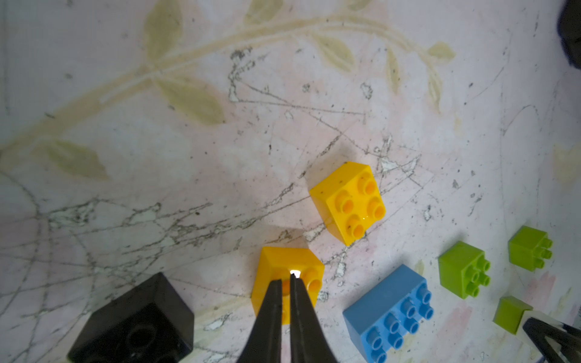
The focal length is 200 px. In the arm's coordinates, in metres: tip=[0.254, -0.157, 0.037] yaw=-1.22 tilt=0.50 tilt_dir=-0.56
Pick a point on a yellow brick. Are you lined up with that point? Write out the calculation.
Yellow brick: at (283, 260)
Spot straight below the gripper: (284, 288)
Offset right in the image ≈ 0.002 m
Offset up in the image ≈ 0.009 m
Image right, in the arm's axes = (cos(yaw), sin(yaw)) = (cos(-1.22), sin(-1.22)) = (0.344, -0.939)
Image up, in the arm's axes = (-sin(yaw), cos(yaw)) = (0.939, 0.344)
Move = offset right × image right + offset up × image up = 0.002 × (0.344, -0.939) + 0.009 × (0.939, 0.344) = (0.009, 0.001) m
Target = tip + move = (0.254, -0.157) + (0.009, 0.001) = (0.263, -0.156) m
Length of the move = √(0.009² + 0.001²) = 0.009 m
Lined up (within 0.02 m)? 0.009 < 0.02, so yes
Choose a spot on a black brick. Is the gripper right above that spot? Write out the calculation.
Black brick: at (135, 320)
Spot straight below the gripper: (284, 288)
Offset right in the image ≈ -0.061 m
Offset up in the image ≈ 0.002 m
Image right, in the arm's axes = (cos(yaw), sin(yaw)) = (cos(-1.22), sin(-1.22)) = (0.344, -0.939)
Image up, in the arm's axes = (-sin(yaw), cos(yaw)) = (0.939, 0.344)
Move = offset right × image right + offset up × image up = -0.061 × (0.344, -0.939) + 0.002 × (0.939, 0.344) = (-0.019, 0.058) m
Target = tip + move = (0.254, -0.157) + (-0.019, 0.058) = (0.235, -0.099) m
Length of the move = √((-0.019)² + 0.058²) = 0.061 m
Lined up (within 0.02 m)? 0.061 ≥ 0.02, so no
